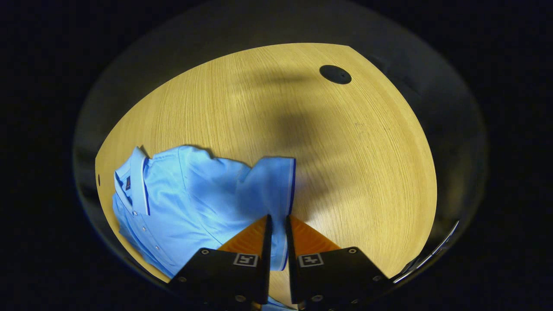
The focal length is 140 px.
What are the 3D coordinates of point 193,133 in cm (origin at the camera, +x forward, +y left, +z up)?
(14.8, 10.4, 3.6)

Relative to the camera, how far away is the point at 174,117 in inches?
6.10

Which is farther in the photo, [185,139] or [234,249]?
[185,139]

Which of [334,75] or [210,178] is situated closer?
[210,178]

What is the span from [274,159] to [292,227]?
2.96 inches

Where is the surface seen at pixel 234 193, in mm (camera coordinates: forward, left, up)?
(130, 43, -39)

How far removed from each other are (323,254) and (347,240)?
8.9cm

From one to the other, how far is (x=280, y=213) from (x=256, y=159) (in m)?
0.07

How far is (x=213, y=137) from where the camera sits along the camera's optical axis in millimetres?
145

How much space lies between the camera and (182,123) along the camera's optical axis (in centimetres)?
15.2

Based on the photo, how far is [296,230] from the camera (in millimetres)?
100

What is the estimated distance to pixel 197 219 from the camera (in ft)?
0.41

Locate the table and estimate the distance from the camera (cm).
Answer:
(345, 164), 13.5 cm

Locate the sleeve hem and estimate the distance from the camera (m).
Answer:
(292,190), 0.131 m

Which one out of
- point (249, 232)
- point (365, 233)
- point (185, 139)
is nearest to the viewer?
point (249, 232)

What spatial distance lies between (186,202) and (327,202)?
0.514 ft

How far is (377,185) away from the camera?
0.423 feet

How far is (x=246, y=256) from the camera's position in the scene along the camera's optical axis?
6.1 cm

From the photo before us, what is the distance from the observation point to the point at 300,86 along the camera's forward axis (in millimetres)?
155
